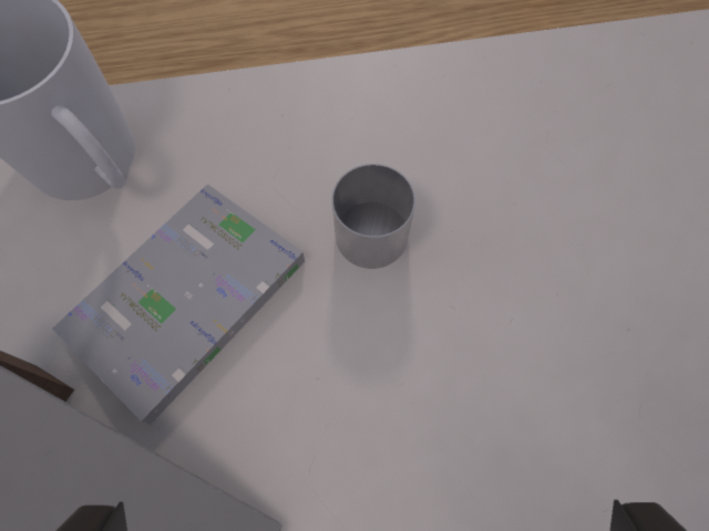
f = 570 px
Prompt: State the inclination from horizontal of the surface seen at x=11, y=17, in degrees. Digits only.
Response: 89

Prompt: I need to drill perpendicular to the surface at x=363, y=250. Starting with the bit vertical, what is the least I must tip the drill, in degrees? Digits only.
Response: 89

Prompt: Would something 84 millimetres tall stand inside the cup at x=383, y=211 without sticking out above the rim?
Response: no

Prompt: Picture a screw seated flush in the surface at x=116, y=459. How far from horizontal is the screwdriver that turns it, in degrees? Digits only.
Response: 61

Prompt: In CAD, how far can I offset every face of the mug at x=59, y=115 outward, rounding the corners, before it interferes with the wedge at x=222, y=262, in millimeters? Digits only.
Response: 41

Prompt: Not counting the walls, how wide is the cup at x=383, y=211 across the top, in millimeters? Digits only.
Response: 55

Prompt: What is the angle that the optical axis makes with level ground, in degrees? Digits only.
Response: 68

